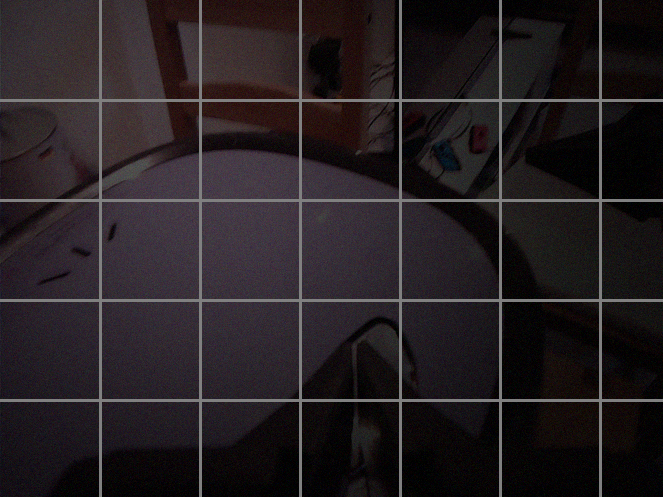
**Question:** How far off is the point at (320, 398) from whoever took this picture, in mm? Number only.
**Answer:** 97

